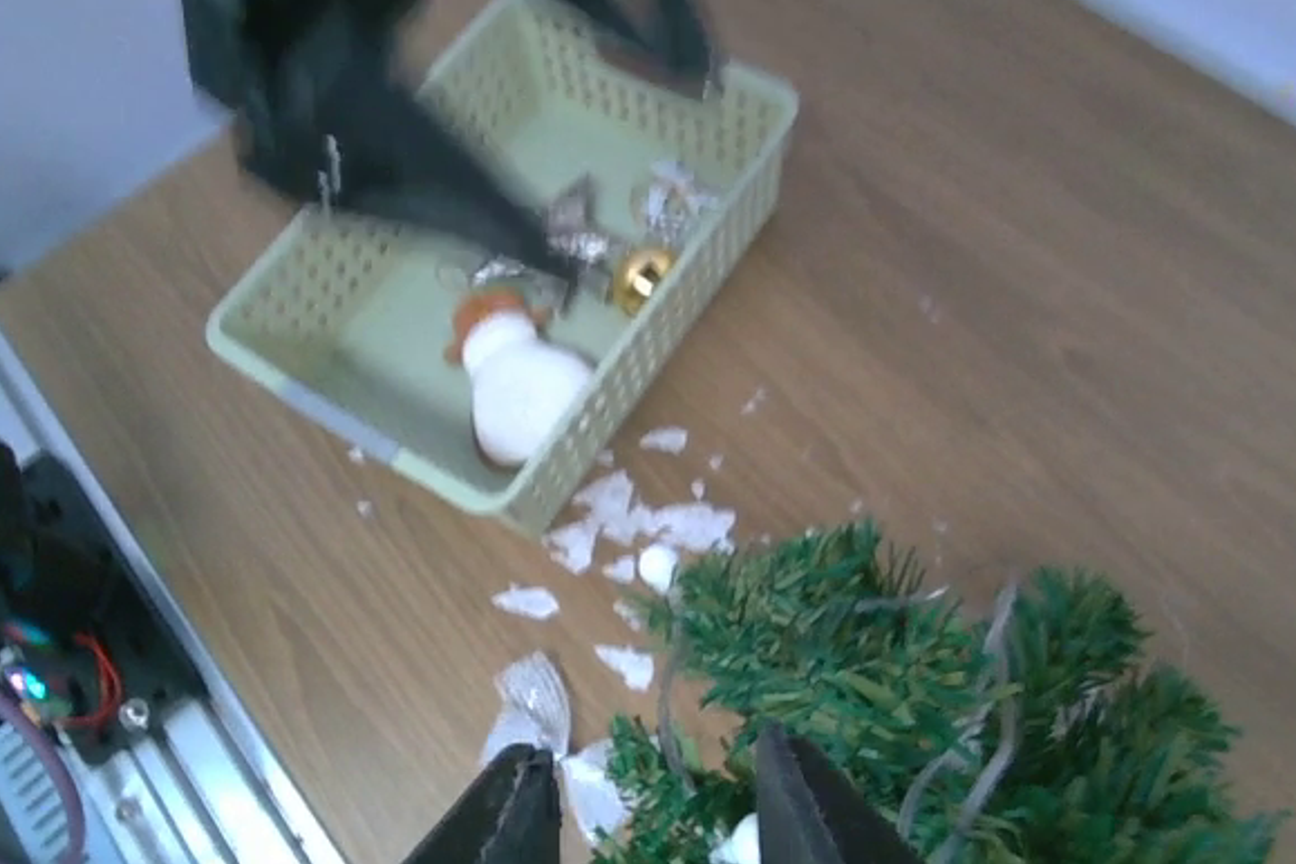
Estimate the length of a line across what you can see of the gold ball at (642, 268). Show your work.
Actual size ~ 4.0 cm
Opposite edges: (617, 305), (657, 248)
Size in the image = sqrt((657 - 617)**2 + (305 - 248)**2) = 70 px
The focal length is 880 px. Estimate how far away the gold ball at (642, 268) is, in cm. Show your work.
Depth = focal length * actual size / size in the image = 880 * 4.0 / 70 = 50.3 cm
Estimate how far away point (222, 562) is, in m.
0.506
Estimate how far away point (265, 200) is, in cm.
60.8
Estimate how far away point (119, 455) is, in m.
0.542
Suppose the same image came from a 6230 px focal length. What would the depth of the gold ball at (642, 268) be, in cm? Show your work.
Depth = focal length * actual size / size in the image = 6230 * 4.0 / 70 = 356.0 cm
